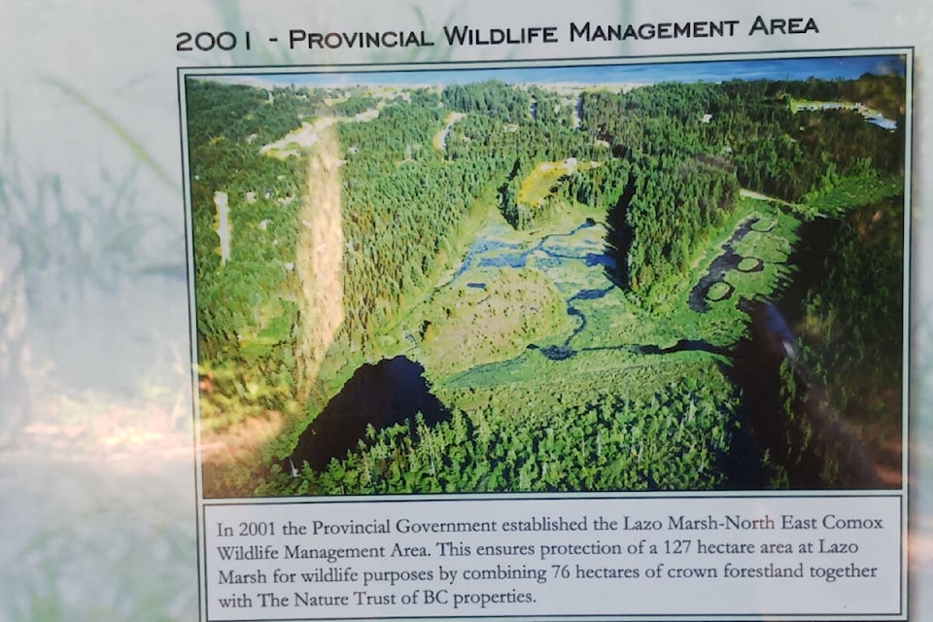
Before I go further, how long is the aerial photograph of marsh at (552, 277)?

~25.0 cm

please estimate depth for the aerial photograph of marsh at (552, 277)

~30.5 cm

